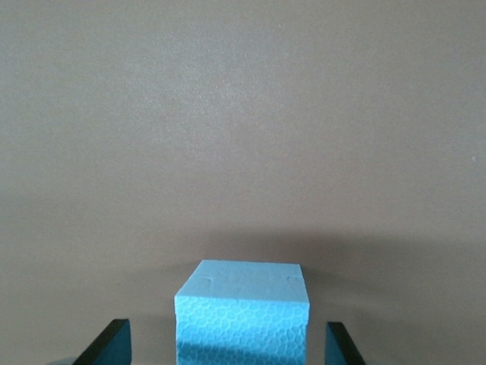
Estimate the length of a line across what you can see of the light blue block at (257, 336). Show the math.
Physical span ≈ 5.4 cm
Edges: (176, 336), (305, 336)
Apparent span = 305 - 176 = 129 px
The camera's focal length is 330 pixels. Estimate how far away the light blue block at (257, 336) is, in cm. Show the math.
Distance from the camera = focal length · physical span / apparent span = 330 · 5.4 / 129 = 13.8 cm
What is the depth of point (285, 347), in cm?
13.8
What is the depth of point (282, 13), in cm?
18.4
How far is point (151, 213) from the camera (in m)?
0.20
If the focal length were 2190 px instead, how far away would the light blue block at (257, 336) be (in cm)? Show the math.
Distance from the camera = focal length · physical span / apparent span = 2190 · 5.4 / 129 = 91.7 cm
